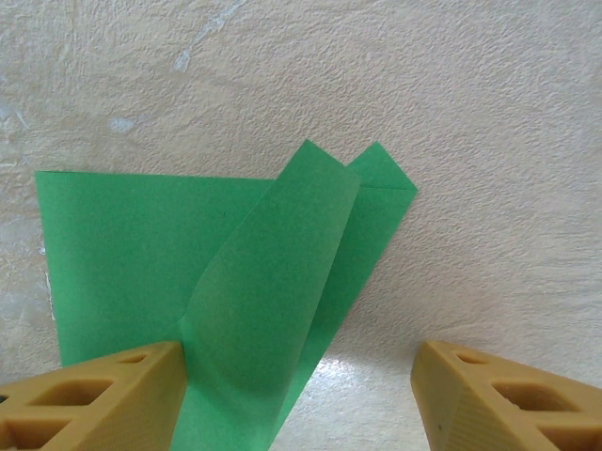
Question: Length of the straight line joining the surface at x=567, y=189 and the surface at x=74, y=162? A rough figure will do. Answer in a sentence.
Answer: They're about 4 inches apart.

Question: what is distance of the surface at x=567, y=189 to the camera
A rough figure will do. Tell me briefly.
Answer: Close to 3 inches.

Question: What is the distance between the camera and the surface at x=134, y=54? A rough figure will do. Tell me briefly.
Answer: 3 inches from the camera.

